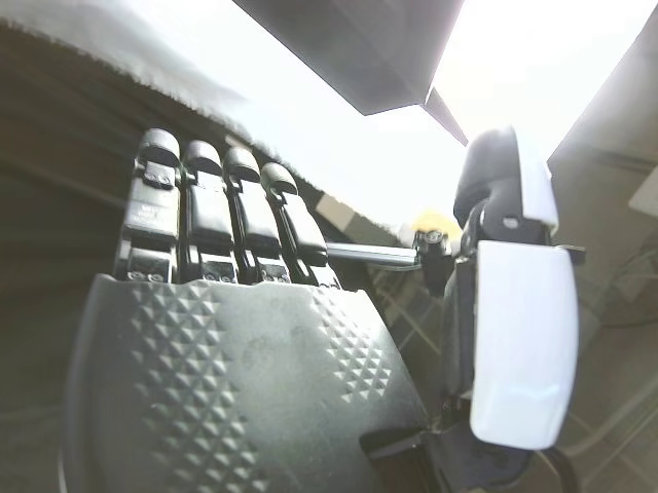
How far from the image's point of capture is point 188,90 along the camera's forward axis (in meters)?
0.429

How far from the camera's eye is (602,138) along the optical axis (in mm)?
2093

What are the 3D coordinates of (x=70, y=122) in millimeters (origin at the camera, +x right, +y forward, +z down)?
(-445, 550, -245)

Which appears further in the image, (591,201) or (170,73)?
(591,201)

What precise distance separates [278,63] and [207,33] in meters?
0.092

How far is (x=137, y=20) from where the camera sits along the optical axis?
0.361 m

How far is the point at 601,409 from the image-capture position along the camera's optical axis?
1.938 meters

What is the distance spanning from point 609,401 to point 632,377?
0.187 m

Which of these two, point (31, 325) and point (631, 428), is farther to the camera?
point (631, 428)

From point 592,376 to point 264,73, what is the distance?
2.404 metres

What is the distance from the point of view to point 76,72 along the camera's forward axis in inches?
23.09

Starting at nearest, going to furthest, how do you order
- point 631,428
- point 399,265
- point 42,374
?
point 42,374 → point 399,265 → point 631,428

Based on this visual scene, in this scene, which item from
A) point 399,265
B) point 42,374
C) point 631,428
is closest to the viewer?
point 42,374

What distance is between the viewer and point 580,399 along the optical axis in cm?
199.9

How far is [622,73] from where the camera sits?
2075mm

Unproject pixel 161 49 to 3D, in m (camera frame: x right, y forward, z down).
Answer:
(-0.207, 0.390, -0.258)

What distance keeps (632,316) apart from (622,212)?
623mm

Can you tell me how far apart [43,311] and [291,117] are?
0.420 metres

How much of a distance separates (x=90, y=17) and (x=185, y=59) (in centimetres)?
9.7

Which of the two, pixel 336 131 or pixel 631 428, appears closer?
pixel 336 131

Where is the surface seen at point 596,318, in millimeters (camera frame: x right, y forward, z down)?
(1562, 2044, 291)

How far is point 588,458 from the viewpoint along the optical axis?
1.886 meters

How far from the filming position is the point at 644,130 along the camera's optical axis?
1.950m
